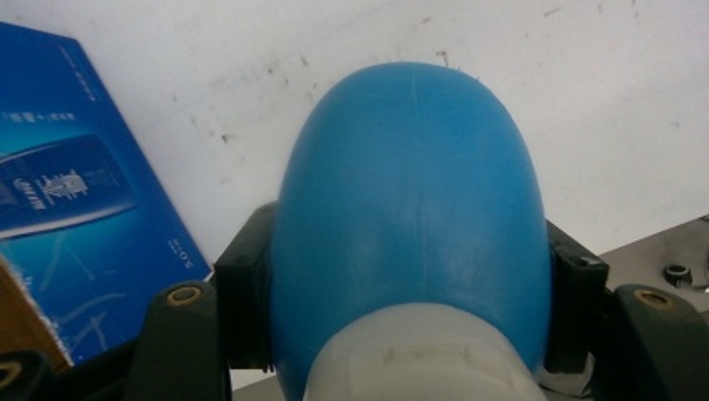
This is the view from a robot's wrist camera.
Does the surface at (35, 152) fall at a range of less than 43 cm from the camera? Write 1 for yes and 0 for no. 1
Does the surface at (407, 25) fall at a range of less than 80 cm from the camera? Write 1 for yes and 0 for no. 1
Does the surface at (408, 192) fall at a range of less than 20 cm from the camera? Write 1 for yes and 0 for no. 1
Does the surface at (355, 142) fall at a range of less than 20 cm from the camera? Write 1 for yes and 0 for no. 1
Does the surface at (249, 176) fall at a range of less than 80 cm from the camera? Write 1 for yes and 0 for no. 1
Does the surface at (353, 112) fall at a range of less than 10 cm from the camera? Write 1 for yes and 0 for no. 1
